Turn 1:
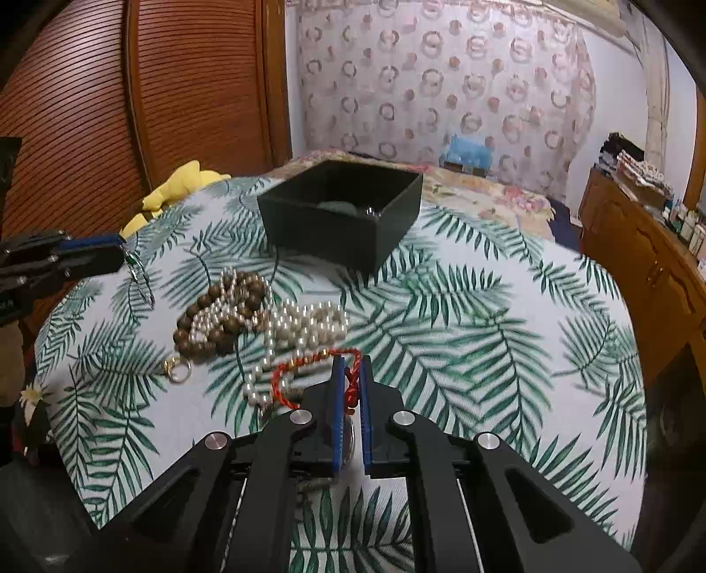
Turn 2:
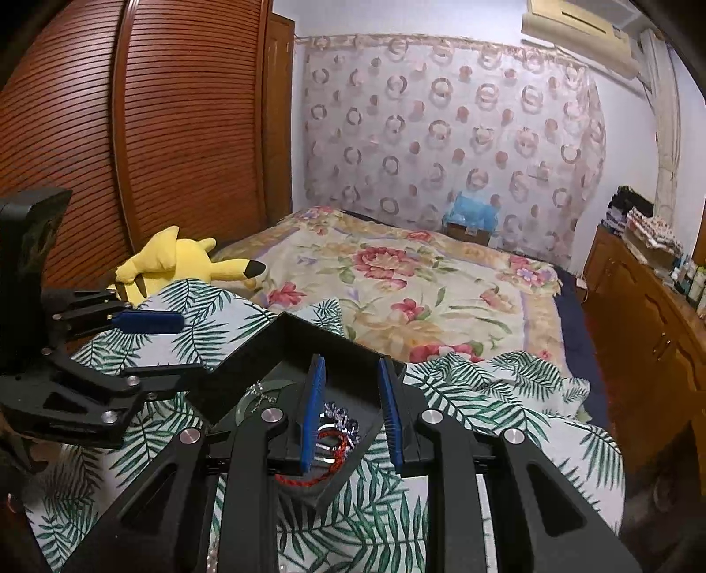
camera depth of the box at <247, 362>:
227 millimetres.
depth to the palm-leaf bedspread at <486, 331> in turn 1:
190 millimetres.
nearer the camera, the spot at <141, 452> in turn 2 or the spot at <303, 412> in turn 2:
The spot at <303, 412> in turn 2.
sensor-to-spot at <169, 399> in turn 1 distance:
154 millimetres.
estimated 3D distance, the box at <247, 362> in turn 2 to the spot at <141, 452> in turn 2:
151 millimetres.
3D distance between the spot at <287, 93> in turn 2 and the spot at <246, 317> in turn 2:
2216 millimetres.
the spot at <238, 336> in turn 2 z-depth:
307 millimetres.
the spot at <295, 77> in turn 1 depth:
1727 millimetres.
